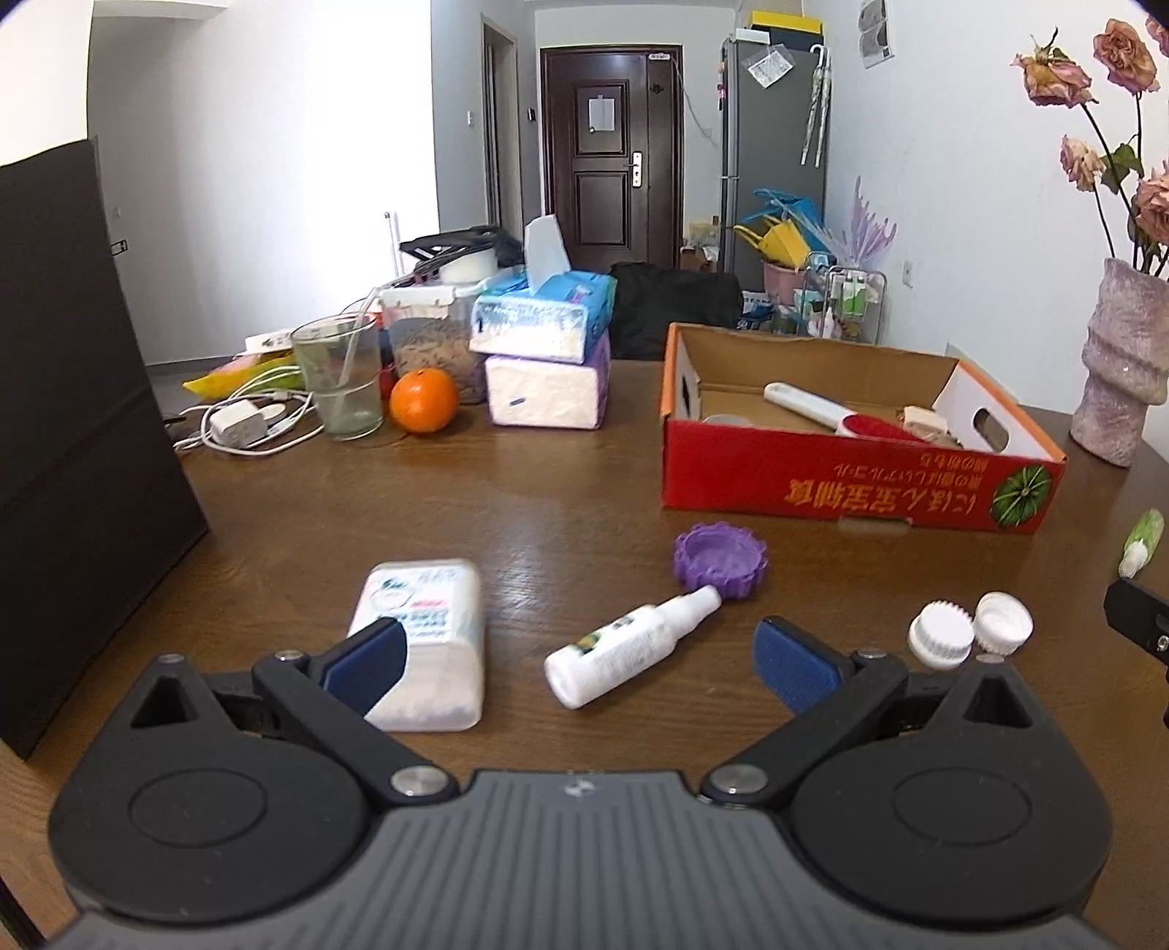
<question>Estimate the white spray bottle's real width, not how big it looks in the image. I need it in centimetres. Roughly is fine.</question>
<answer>3</answer>
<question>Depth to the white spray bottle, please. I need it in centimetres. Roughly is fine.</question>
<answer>24</answer>
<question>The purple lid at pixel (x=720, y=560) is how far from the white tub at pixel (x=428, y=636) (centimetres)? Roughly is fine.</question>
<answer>17</answer>
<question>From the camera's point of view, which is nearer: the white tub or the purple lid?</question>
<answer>white tub</answer>
